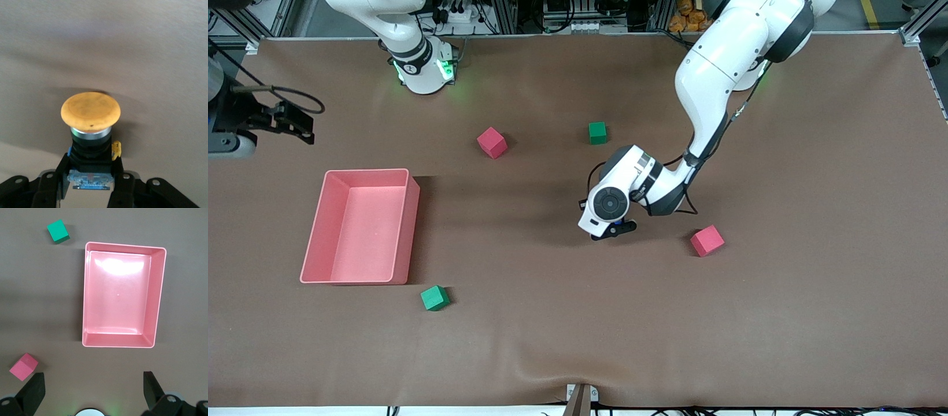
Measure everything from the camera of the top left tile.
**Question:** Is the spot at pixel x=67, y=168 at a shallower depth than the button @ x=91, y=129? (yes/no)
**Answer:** no

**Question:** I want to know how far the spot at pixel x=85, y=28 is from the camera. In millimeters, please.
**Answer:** It's about 102 mm away.

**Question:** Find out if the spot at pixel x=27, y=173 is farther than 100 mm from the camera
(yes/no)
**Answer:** yes

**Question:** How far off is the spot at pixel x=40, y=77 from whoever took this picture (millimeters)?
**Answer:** Somewhere near 122 mm.

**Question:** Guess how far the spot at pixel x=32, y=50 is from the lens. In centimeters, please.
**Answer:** Roughly 11.2 cm from the viewpoint.

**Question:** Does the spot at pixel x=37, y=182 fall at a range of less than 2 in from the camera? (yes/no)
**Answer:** no

